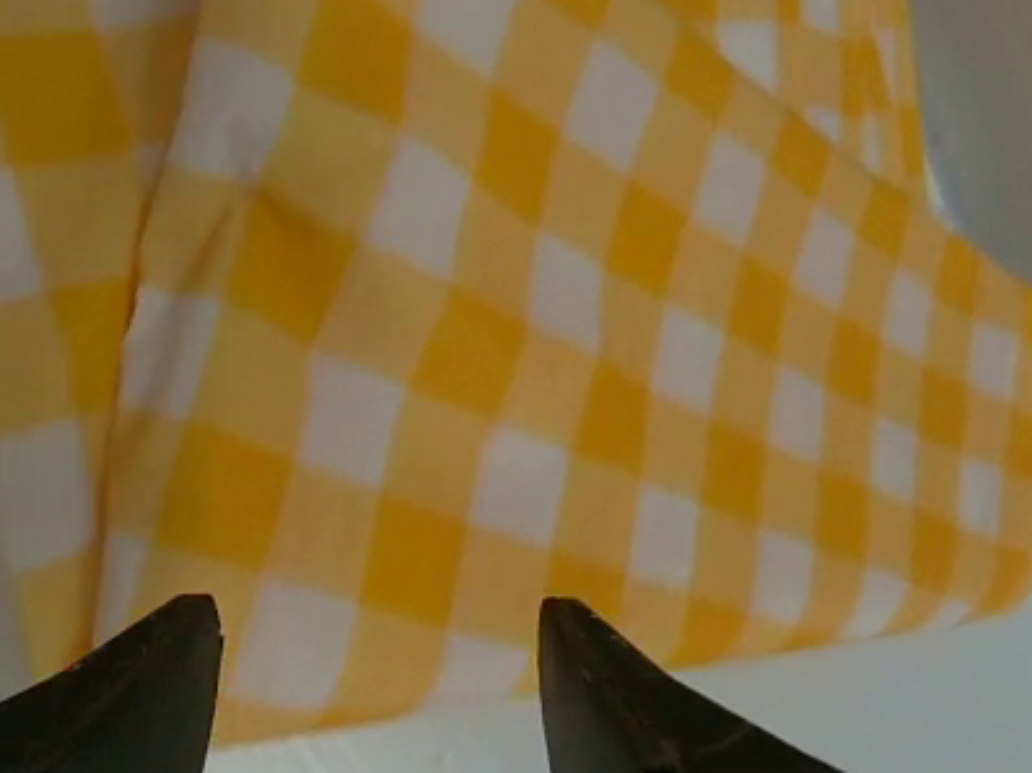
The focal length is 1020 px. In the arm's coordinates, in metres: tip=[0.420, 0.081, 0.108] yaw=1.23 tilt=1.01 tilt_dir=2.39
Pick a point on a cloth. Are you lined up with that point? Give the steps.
Cloth: at (410, 250)
Spot straight below the gripper: (221, 580)
Gap right in the picture: about 0.044 m
Gap up in the picture: about 0.072 m
Picture right, in the arm's axes = (cos(yaw), sin(yaw)) = (cos(1.23), sin(1.23)) = (0.334, 0.942)
Picture up, in the arm's axes = (-sin(yaw), cos(yaw)) = (-0.942, 0.334)
Move = gap right * picture right + gap up * picture up = 0.044 * (0.334, 0.942) + 0.072 * (-0.942, 0.334) = (-0.053, 0.065) m
Target = tip + move = (0.420, 0.081) + (-0.053, 0.065) = (0.367, 0.146) m
Length of the move = sqrt((-0.053)^2 + 0.065^2) = 0.084 m
Lined up (within 0.02 m)? 0.084 >= 0.02, so no
